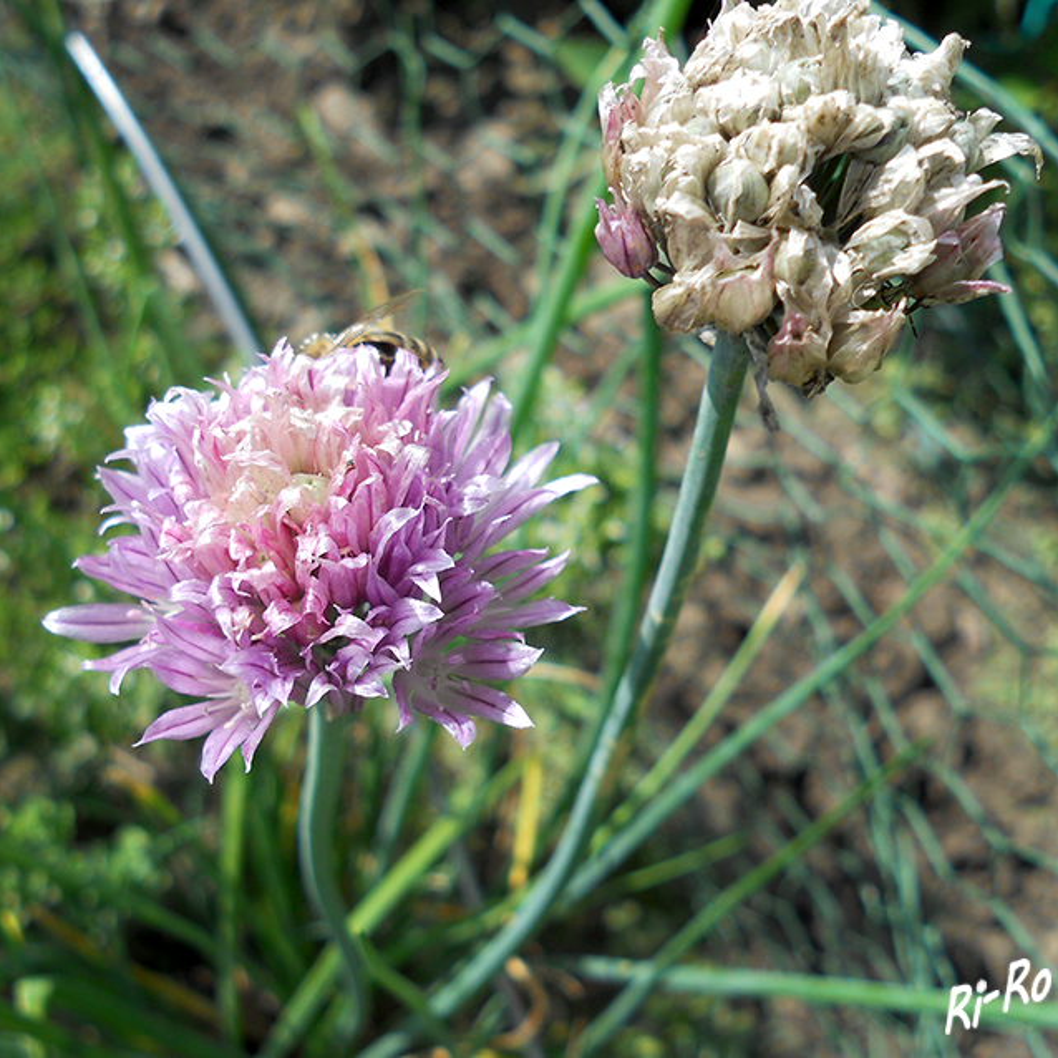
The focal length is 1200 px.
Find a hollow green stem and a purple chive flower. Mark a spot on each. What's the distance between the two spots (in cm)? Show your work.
Hollow green stem: at (320, 851), depth ≈ 9.2 cm
Purple chive flower: at (322, 551), depth ≈ 7.2 cm
Difference across the image ≈ 2.3 cm
Depth difference = 9.2 − 7.2 = 2.0 cm
Straight-line distance = √(difference across the image² + depth difference²) = √(2.3² + 2.0²) = 3.0 cm
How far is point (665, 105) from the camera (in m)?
0.070
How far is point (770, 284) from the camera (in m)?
0.065
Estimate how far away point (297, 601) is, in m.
0.075
